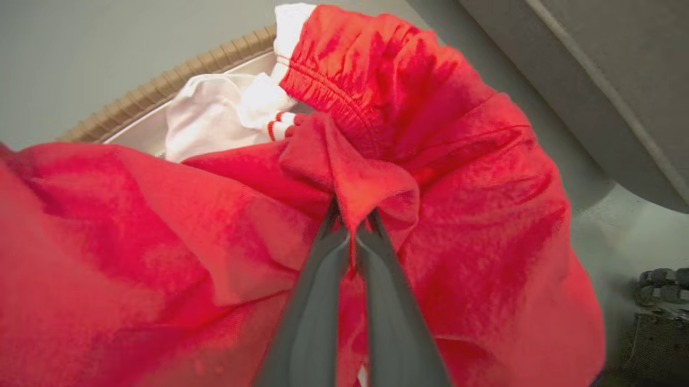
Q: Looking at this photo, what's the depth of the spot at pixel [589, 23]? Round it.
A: roughly 8 inches
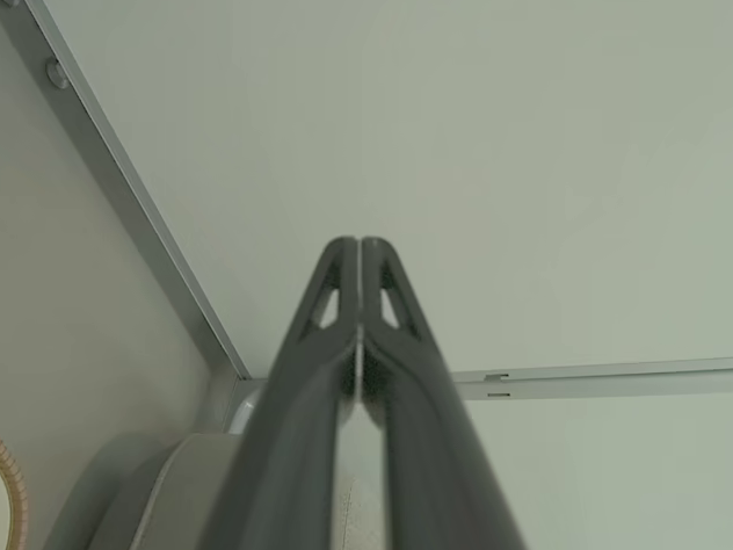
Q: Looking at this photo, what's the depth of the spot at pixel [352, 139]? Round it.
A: roughly 24 inches
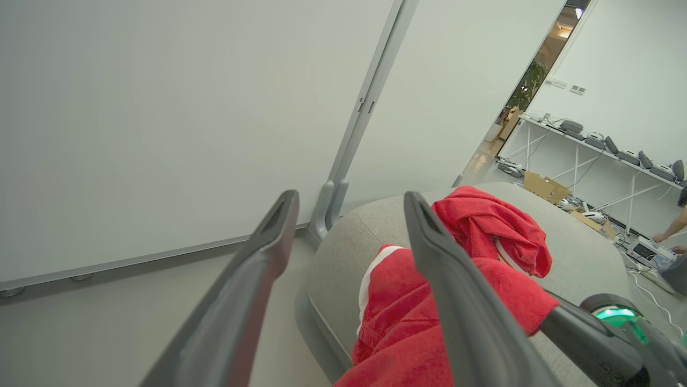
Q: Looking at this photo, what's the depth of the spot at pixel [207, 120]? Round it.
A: roughly 19 inches
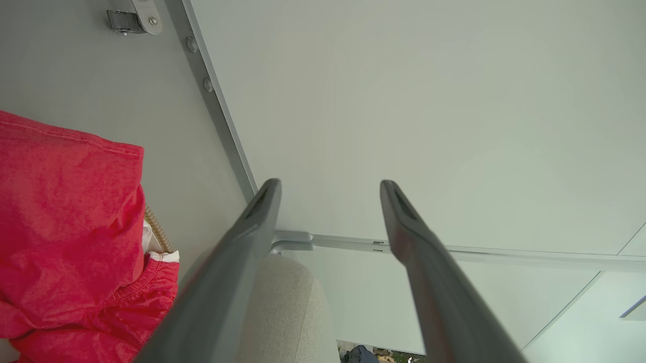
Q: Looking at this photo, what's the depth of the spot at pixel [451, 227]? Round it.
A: roughly 30 inches
